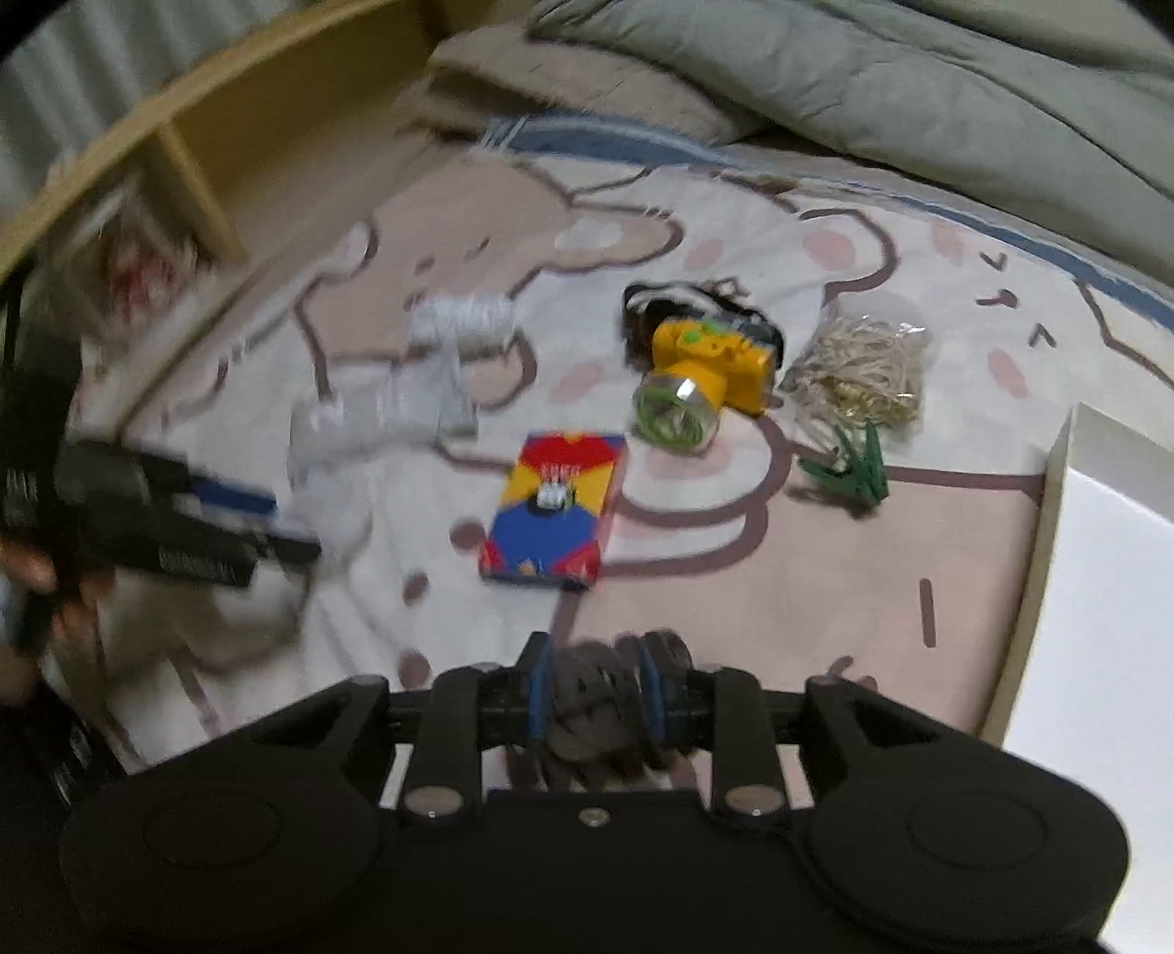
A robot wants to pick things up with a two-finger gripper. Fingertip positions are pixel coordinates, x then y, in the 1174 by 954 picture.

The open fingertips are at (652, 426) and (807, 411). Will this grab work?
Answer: No

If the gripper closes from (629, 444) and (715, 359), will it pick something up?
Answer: No

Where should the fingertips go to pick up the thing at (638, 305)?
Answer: [[646, 367], [788, 353]]

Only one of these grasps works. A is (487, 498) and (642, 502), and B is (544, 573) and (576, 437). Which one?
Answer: A

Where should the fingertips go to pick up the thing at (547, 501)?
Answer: [[491, 503], [632, 515]]

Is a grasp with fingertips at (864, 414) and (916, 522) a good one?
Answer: No

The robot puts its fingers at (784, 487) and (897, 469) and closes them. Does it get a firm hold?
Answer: Yes

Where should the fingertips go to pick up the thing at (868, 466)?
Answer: [[822, 444], [898, 517]]

